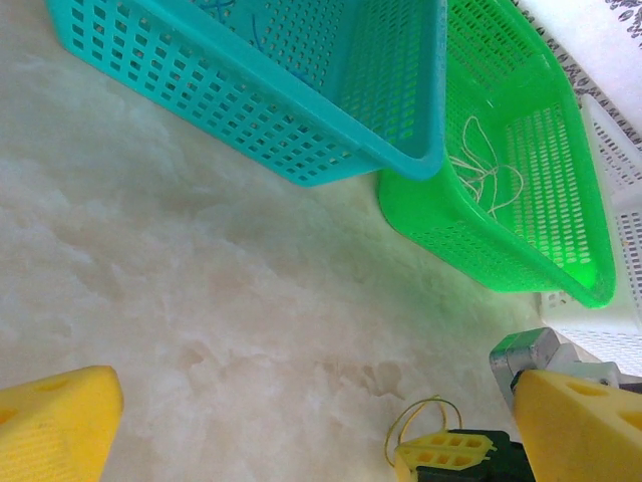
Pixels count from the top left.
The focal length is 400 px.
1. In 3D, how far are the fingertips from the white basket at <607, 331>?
17.1 in.
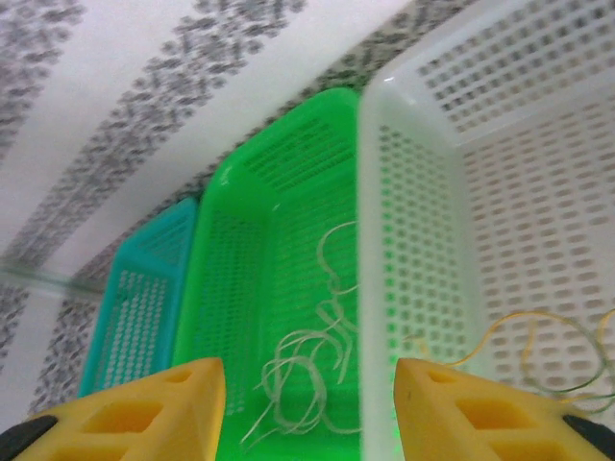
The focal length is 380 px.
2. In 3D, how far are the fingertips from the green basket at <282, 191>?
17.0 in.
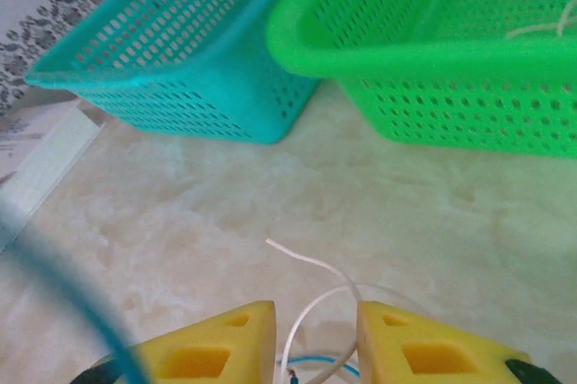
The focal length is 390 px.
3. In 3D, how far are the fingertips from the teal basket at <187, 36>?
17.0 in.
